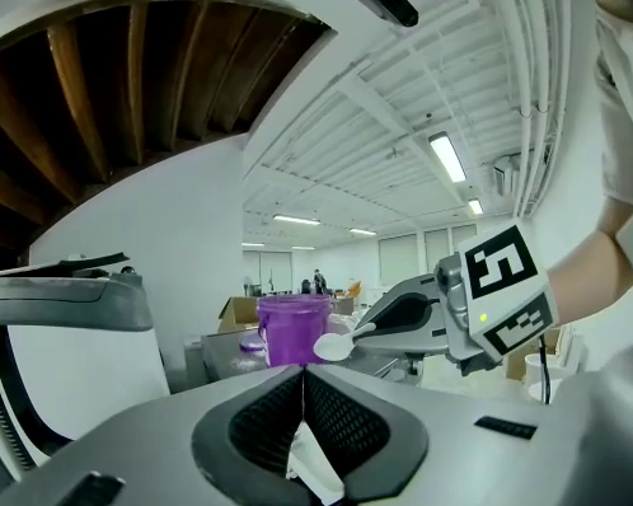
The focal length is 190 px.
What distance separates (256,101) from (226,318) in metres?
1.753

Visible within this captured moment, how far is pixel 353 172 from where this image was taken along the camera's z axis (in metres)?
2.832

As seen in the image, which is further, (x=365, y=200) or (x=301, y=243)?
(x=301, y=243)

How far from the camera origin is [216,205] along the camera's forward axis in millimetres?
1565

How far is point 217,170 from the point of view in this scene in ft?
5.120

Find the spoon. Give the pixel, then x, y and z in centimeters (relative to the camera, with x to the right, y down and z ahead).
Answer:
(336, 346), at (2.4, 10.9, 20.9)

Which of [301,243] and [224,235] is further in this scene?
[301,243]

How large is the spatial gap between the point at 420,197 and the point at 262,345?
4.121 m

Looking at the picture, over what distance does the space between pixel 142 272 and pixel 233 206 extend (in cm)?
96.7

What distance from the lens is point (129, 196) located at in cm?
102.0

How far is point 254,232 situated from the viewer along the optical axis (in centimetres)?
427.4

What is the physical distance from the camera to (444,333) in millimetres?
146

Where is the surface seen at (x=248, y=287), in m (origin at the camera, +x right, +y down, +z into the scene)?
(-1.757, 0.898, 4.704)

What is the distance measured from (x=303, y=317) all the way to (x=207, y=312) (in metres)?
1.514

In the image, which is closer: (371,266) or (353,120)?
(353,120)

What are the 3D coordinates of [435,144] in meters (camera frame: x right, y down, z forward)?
(1.155, -1.060, 1.607)

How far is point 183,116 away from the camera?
105.5cm

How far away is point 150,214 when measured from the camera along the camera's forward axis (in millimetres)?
1149
